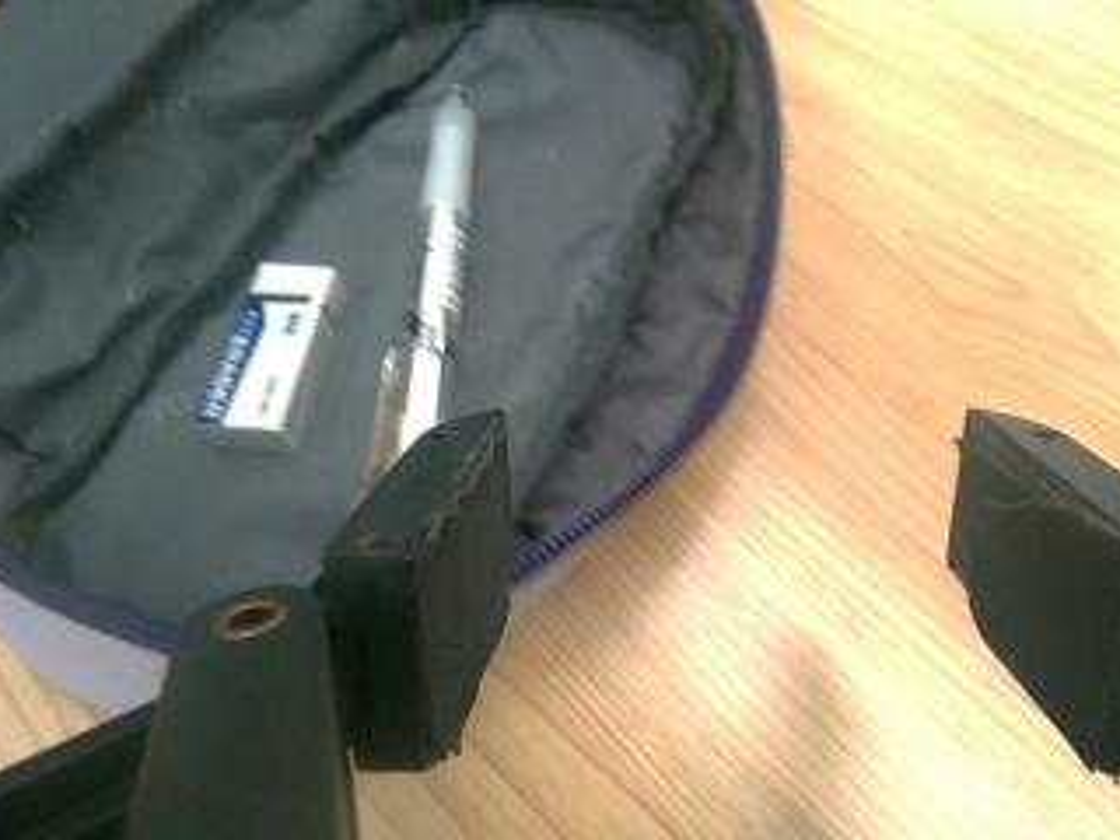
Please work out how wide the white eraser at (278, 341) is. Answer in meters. 0.022m.
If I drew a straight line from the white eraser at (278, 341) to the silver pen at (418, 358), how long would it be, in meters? 0.031m.
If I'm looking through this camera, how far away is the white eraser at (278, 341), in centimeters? 16.4cm.
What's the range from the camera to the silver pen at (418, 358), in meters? 0.165m.
